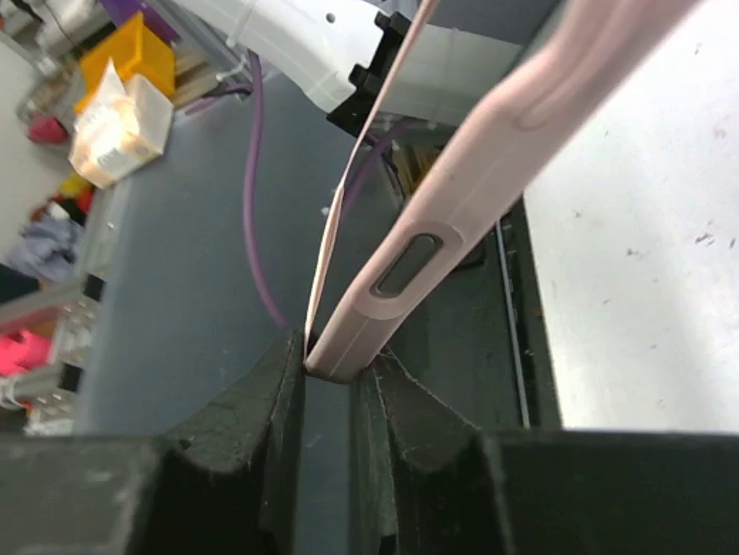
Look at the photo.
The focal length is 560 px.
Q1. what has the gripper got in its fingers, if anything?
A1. a pale pink piece with an oval slot

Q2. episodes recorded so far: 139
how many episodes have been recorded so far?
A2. 139 episodes

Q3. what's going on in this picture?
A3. a dark two-fingered gripper has hold of a pale pink object with an oval slot, with a white robot arm, a purple cable and some clutter behind it.

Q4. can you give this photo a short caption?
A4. gripper at work in a cluttered workspace

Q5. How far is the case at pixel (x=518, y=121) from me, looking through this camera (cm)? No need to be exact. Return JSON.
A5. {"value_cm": 7}

